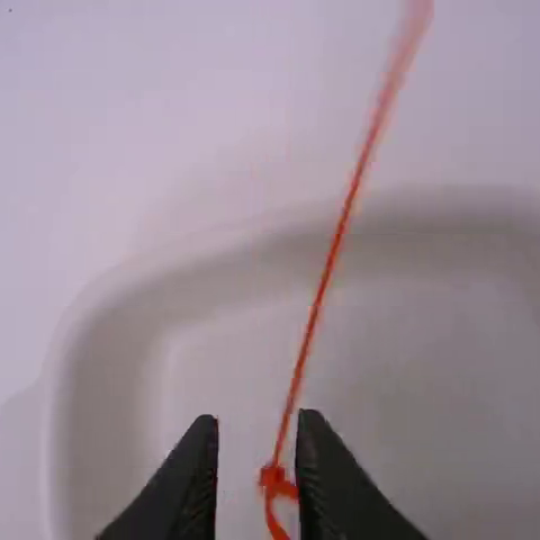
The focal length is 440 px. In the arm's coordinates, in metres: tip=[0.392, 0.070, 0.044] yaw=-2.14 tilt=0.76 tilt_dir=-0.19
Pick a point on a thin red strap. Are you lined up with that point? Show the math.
Thin red strap: at (275, 484)
Where the gripper would land if lowered straight down: (328, 412)
Gap right in the image ≈ -0.022 m
Gap up in the image ≈ -0.026 m
Image right, in the arm's axes = (cos(yaw), sin(yaw)) = (cos(-2.14), sin(-2.14)) = (-0.539, -0.842)
Image up, in the arm's axes = (-sin(yaw), cos(yaw)) = (0.842, -0.539)
Move = gap right × image right + gap up × image up = -0.022 × (-0.539, -0.842) + (-0.026) × (0.842, -0.539) = (-0.010, 0.033) m
Goal = tip + move = (0.392, 0.070) + (-0.010, 0.033) = (0.382, 0.103) m
Distance to move = √((-0.010)² + 0.033²) = 0.034 m
Lined up (within 0.02 m)? 0.034 ≥ 0.02, so no
